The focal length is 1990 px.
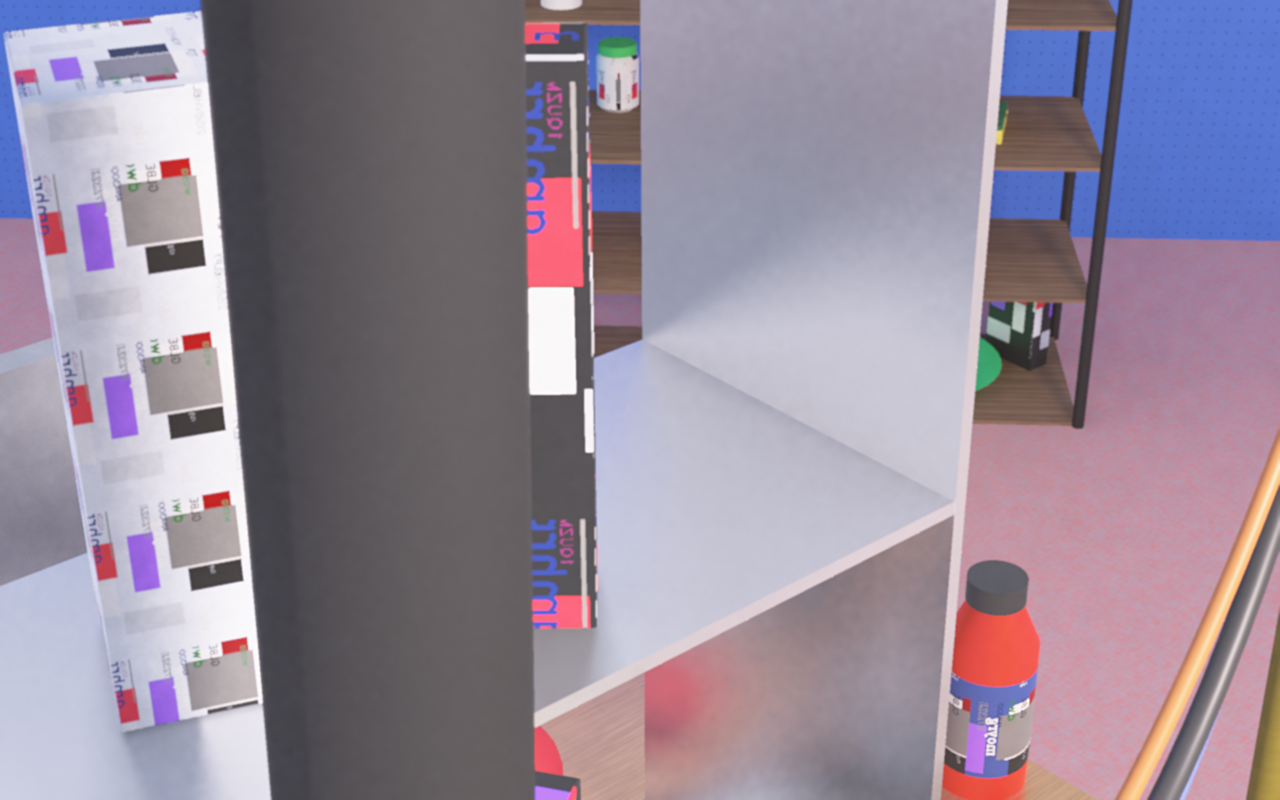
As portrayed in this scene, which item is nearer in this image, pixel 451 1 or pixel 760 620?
pixel 451 1

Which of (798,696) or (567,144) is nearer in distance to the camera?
(567,144)

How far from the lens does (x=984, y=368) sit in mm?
2943

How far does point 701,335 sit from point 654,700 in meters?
0.207

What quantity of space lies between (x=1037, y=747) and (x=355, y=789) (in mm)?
1826

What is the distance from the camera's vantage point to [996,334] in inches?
117.96

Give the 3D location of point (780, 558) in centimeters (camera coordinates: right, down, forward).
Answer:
(5.0, 5.6, 70.4)

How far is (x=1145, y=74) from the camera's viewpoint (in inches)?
128.86

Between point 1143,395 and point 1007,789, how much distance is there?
199.1 cm

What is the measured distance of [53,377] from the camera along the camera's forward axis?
102.8 centimetres

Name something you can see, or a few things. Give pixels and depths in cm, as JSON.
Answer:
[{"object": "box", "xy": [143, 352], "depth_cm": 56.3}]

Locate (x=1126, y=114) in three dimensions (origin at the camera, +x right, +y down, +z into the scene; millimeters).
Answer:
(810, -475, 3307)

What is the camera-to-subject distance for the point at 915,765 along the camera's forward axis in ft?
2.639

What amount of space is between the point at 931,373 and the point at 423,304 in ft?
1.166

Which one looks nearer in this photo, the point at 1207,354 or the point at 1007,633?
the point at 1007,633

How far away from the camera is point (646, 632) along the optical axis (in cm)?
66.4

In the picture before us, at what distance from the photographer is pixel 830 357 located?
2.512 ft

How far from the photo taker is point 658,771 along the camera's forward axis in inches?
37.77
